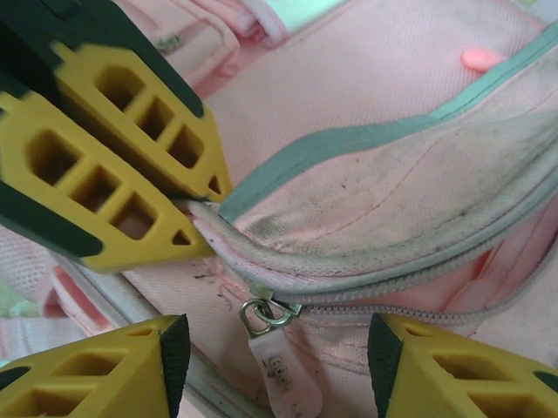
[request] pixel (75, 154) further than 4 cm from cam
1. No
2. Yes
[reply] 2
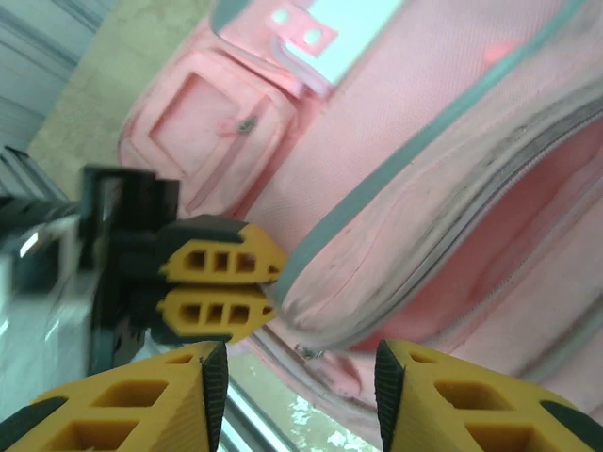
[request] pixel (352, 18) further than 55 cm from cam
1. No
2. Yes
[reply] 1
